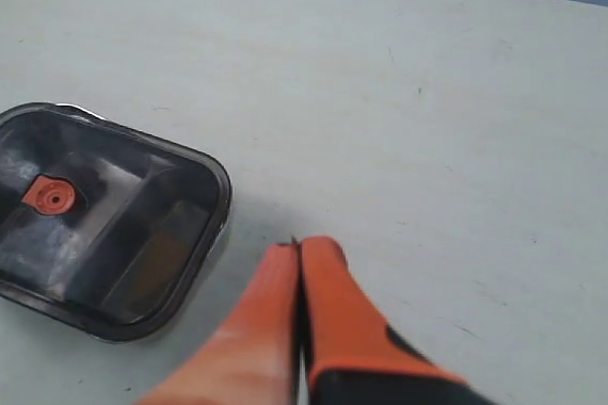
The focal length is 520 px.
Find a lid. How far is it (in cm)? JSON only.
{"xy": [92, 220], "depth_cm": 48.3}
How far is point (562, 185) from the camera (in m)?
0.494
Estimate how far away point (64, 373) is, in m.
0.419
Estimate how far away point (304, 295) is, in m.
0.098
